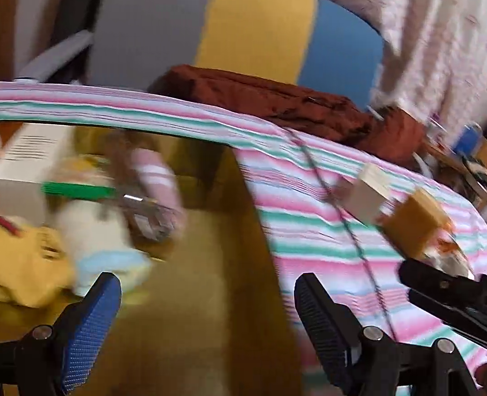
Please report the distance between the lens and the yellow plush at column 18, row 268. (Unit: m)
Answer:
0.119 m.
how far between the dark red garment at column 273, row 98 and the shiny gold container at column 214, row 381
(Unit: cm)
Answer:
85.9 cm.
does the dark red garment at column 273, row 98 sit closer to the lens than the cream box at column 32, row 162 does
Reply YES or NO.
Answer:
NO.
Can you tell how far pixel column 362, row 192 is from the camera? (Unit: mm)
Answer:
343 mm.
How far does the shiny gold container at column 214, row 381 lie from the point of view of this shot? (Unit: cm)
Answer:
15.9 cm.
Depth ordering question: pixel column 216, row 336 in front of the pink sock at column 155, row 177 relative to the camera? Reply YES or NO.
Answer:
YES.
